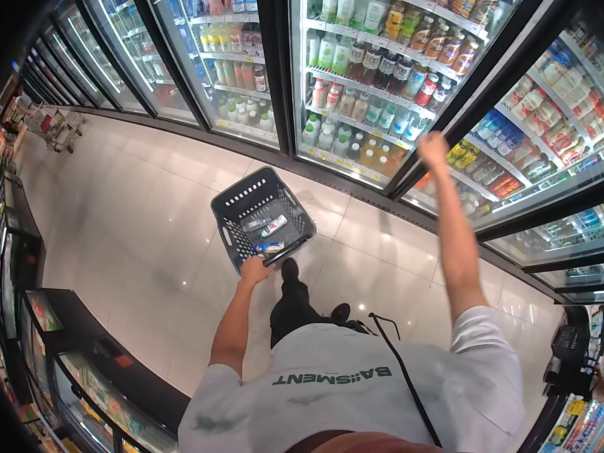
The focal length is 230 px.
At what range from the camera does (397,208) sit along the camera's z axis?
1.542 metres

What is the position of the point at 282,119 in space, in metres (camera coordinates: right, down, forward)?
(-0.101, -0.512, 1.032)

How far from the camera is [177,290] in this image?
6.276 ft

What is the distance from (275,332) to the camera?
683 millimetres

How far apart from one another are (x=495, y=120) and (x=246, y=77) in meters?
1.322

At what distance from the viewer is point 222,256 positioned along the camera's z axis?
149.0 centimetres

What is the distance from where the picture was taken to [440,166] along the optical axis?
434mm

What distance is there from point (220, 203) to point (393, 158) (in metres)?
1.050

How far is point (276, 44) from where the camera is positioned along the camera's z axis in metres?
0.597

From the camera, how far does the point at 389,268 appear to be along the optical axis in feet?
4.804

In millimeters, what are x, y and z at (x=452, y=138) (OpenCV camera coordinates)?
(508, -311, 631)

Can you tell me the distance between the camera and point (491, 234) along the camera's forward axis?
1216 millimetres

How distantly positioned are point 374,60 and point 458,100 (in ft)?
1.324

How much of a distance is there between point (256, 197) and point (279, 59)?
0.877 metres

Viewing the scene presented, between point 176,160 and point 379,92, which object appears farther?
point 176,160

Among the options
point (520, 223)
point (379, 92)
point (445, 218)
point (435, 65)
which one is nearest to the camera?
point (445, 218)

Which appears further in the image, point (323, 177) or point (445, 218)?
point (323, 177)

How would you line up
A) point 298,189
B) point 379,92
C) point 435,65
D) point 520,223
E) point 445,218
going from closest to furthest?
point 445,218 < point 435,65 < point 379,92 < point 520,223 < point 298,189

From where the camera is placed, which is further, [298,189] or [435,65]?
[298,189]

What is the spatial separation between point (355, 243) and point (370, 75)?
1.065 m

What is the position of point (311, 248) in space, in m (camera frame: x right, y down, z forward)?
(0.064, 0.152, 1.564)

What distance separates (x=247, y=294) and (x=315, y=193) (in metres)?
1.210

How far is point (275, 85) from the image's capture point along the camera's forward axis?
807 mm
